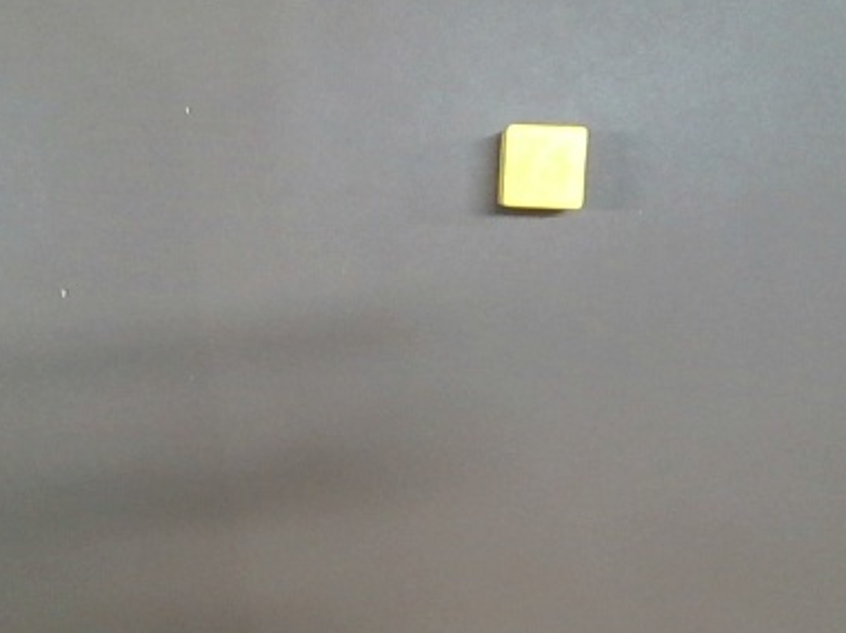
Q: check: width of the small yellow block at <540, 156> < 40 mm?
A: No.
